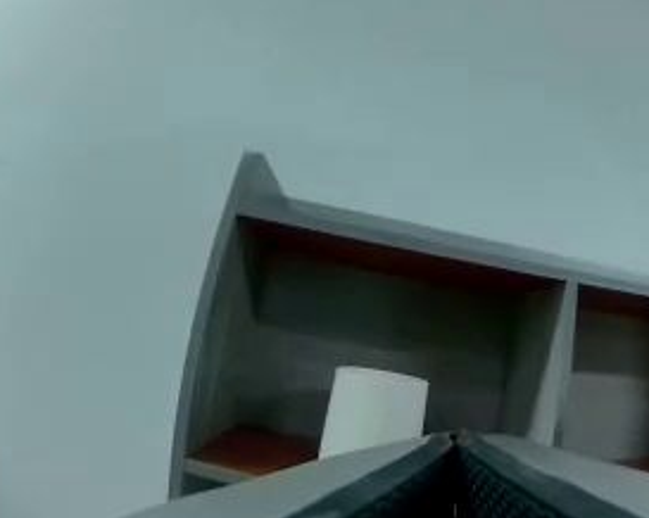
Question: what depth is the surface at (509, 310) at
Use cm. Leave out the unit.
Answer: 40.2

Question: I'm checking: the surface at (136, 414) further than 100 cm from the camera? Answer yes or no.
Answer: no

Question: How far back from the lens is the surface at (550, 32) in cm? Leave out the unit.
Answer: 49.5

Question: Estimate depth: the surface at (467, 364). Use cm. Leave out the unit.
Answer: 39.9

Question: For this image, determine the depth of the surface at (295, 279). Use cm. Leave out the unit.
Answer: 43.8

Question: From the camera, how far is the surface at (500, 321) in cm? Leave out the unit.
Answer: 40.4

